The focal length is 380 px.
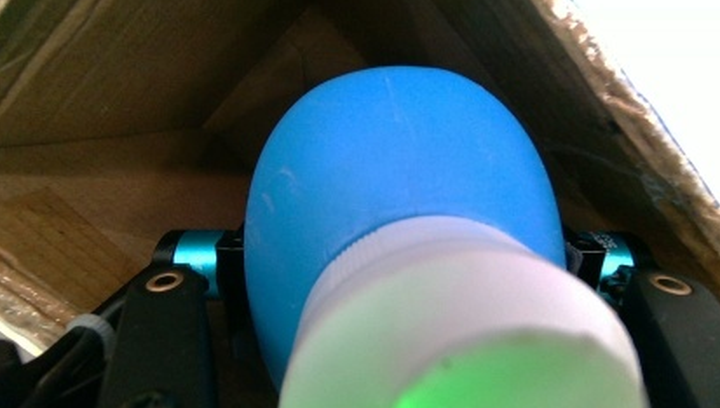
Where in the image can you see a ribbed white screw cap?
[422, 250]

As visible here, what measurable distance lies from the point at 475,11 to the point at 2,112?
0.100 metres

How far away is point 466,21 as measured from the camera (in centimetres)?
8.9

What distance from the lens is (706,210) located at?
65 mm

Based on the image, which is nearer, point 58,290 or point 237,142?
point 58,290

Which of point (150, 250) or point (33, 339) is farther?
point (150, 250)

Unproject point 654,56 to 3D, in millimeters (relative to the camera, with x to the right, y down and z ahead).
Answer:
(172, -86, 219)

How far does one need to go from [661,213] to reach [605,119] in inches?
0.98

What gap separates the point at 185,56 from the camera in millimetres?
127

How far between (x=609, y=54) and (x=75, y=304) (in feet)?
0.330

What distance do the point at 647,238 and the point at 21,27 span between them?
0.125m

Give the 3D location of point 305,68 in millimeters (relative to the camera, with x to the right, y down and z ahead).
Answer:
(-30, -75, 210)

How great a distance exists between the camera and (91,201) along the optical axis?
9.6cm

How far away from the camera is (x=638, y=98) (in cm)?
6.2

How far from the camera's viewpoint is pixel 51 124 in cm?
9.2

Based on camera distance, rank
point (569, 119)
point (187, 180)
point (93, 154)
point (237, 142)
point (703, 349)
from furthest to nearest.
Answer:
point (237, 142)
point (187, 180)
point (93, 154)
point (569, 119)
point (703, 349)

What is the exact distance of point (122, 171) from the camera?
116mm

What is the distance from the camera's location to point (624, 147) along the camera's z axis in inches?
2.68
